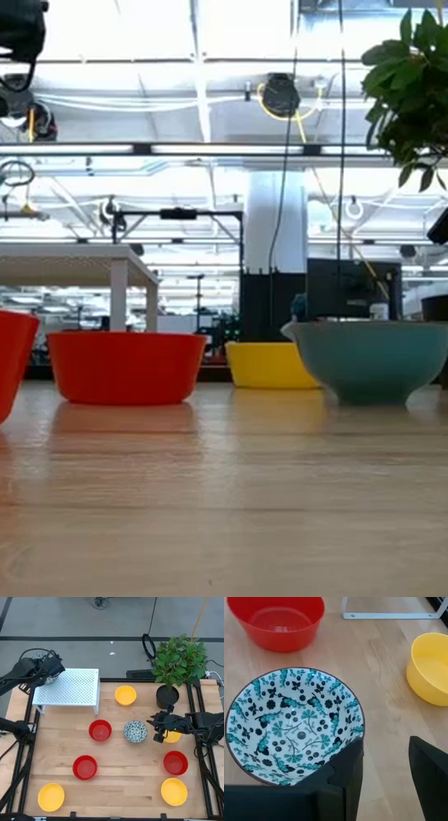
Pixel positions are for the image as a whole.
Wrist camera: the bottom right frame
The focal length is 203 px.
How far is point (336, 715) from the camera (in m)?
0.228
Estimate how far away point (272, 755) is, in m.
0.199
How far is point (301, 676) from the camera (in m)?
0.213
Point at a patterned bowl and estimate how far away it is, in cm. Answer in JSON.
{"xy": [294, 726], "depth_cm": 22.5}
